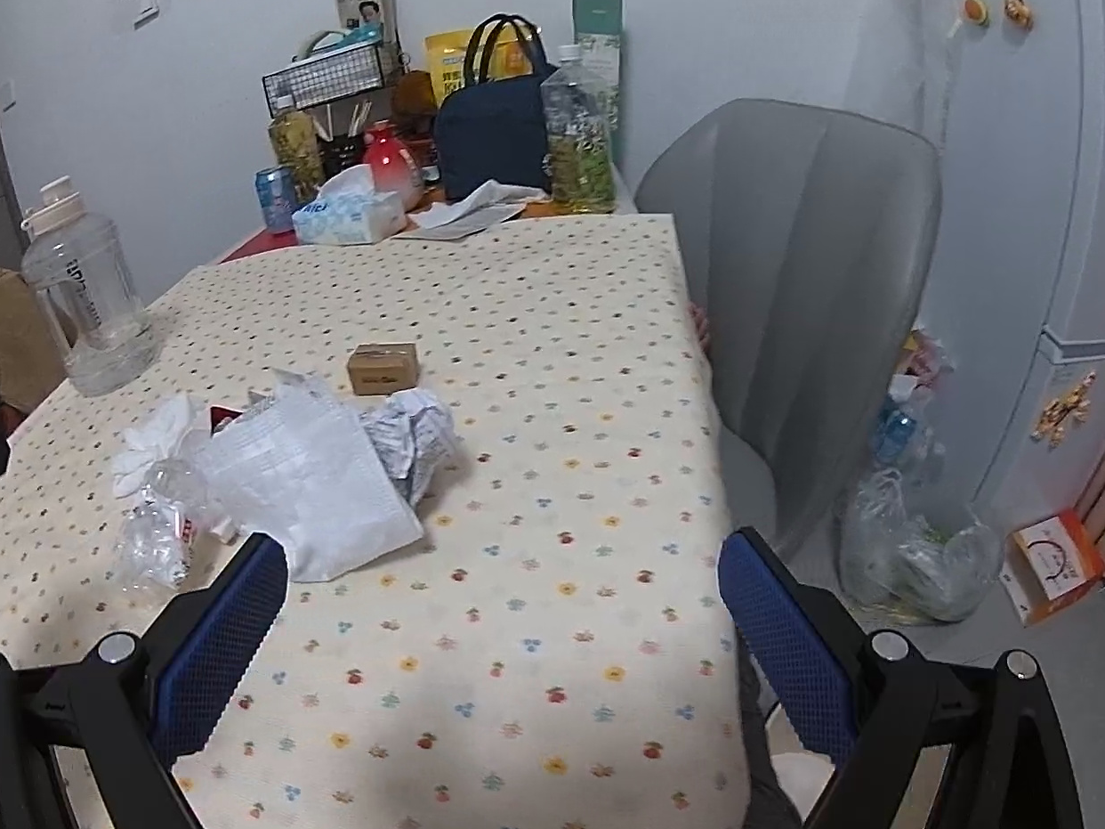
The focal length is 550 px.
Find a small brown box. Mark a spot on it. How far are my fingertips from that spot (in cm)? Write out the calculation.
Where the fingertips would meet: at (504, 528), depth ≈ 12.9 cm
Small brown box: at (374, 367), depth ≈ 38.8 cm
Ahead = object depth - fingertip depth = 38.8 - 12.9 = 25.9 cm
Right of the fingertips ≈ -9.2 cm
Down from the fingertips ≈ -4.4 cm
Straight-line distance = √(ahead² + right² + down²) = √(25.9² + (-9.2)² + (-4.4)²) = 27.8 cm
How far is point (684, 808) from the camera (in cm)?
14.7
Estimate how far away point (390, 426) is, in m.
0.28
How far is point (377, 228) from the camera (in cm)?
70.1
